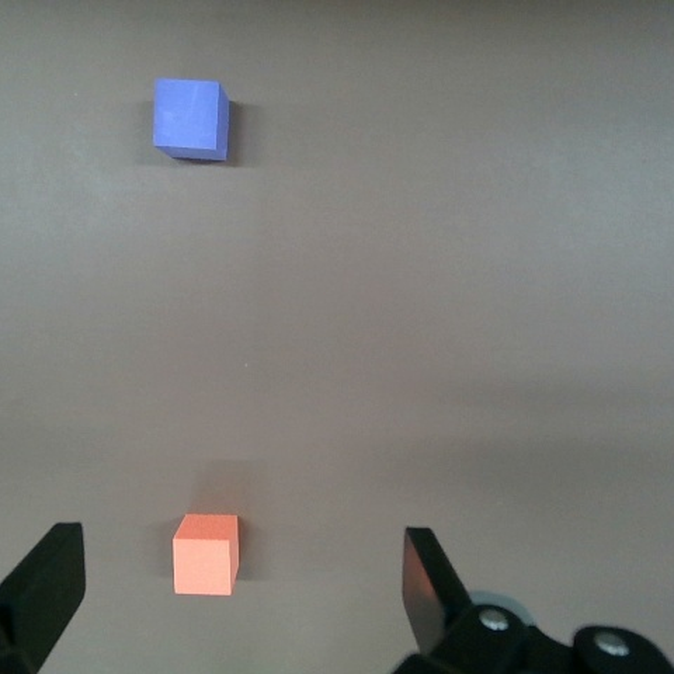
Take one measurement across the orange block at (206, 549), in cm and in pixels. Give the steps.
Physical span ≈ 8.3 cm
Opposite edges: (206, 514), (206, 594)
Apparent span = 594 − 514 = 80 px
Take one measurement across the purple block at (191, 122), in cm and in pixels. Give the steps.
Physical span ≈ 7.0 cm
Opposite edges: (190, 159), (193, 80)
Apparent span = √((193 − 190)² + (159 − 80)²) = 79 px
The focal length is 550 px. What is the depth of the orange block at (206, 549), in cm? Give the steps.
Depth = focal length × physical span ÷ apparent span = 550 × 8.3 ÷ 80 = 57.1 cm
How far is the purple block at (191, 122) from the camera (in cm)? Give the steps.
Depth = focal length × physical span ÷ apparent span = 550 × 7.0 ÷ 79 = 48.7 cm
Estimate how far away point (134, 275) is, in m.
0.58
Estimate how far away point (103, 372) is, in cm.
60.1
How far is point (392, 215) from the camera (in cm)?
56.0
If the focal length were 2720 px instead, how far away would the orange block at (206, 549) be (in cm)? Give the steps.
Depth = focal length × physical span ÷ apparent span = 2720 × 8.3 ÷ 80 = 282.2 cm
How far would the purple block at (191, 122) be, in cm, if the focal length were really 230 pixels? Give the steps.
Depth = focal length × physical span ÷ apparent span = 230 × 7.0 ÷ 79 = 20.4 cm
